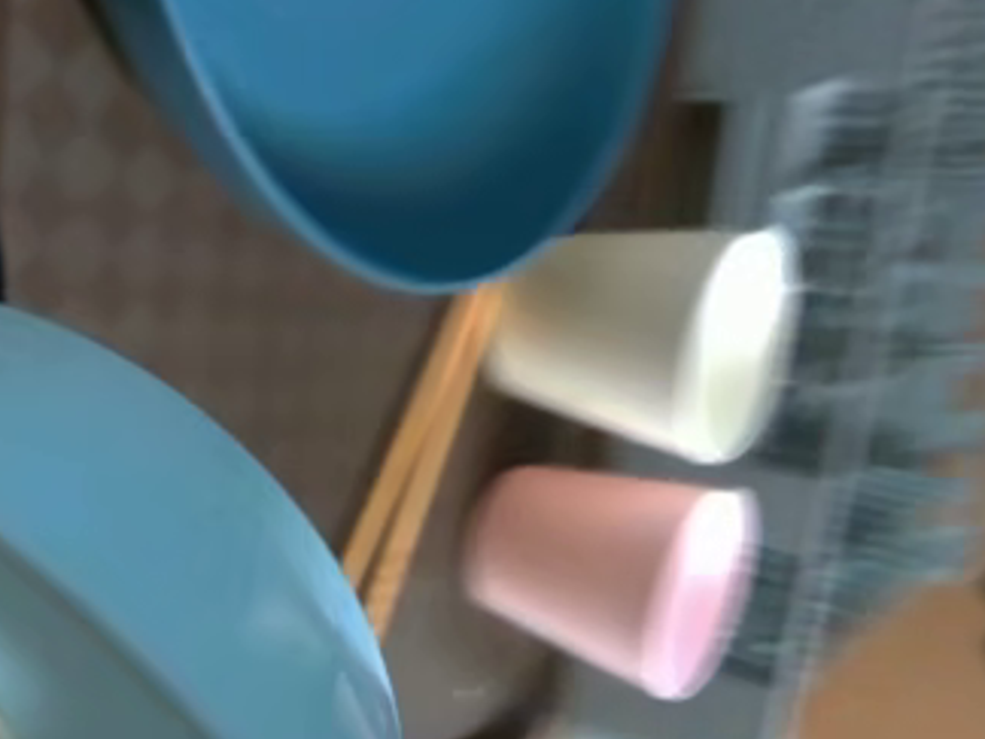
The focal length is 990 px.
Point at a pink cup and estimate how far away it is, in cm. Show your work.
Pixel: (606, 561)
Edges: (590, 660), (623, 477)
Span in the image = sqrt((623 - 590)^2 + (660 - 477)^2) = 186 px
Physical span ≈ 6.5 cm
Distance from the camera = focal length * physical span / span in the image = 990 * 6.5 / 186 = 34.6 cm
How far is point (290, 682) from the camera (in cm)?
7.1
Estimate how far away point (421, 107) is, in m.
0.29
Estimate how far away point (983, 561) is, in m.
0.92
